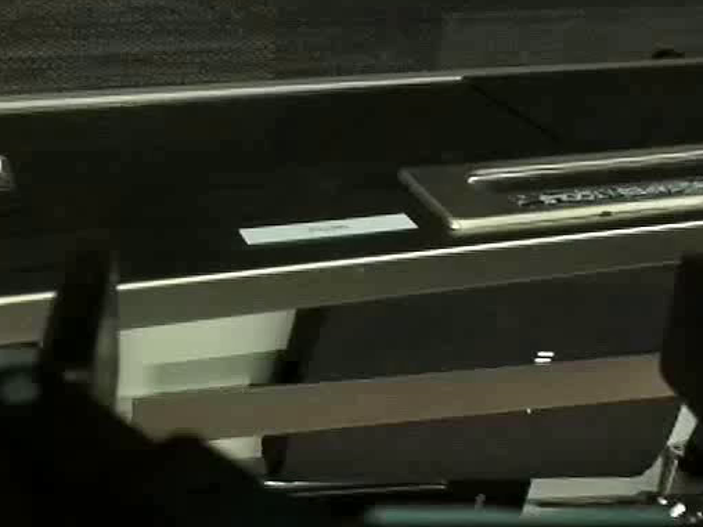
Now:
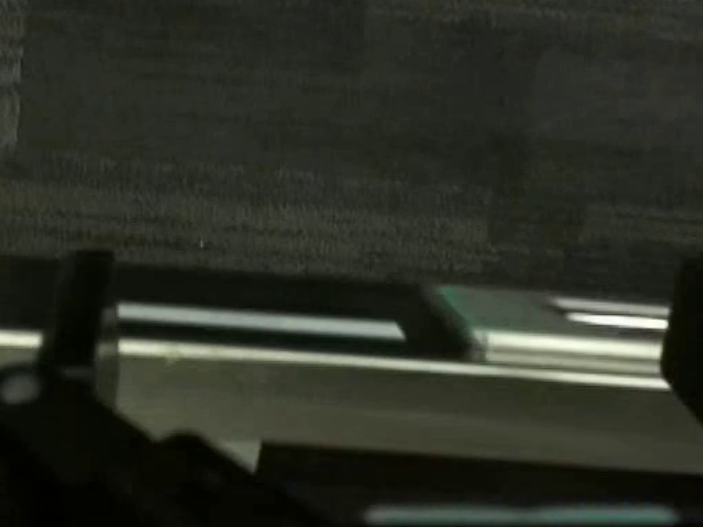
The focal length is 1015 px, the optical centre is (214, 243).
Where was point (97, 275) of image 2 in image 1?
on the gripper
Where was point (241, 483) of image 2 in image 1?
on the gripper
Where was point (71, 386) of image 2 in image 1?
on the gripper
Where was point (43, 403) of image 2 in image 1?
on the gripper
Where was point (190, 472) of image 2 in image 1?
on the gripper
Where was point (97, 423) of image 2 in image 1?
on the gripper
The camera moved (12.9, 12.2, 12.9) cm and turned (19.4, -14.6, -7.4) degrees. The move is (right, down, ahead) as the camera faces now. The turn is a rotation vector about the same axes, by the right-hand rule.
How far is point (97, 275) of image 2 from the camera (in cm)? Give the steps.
Same point in image 1: it moves with the camera, so can't triangulate
Depth by eye ~ 14.4 cm
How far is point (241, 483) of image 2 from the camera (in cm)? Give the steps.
Same point in image 1: it moves with the camera, so can't triangulate
Depth by eye ~ 9.1 cm
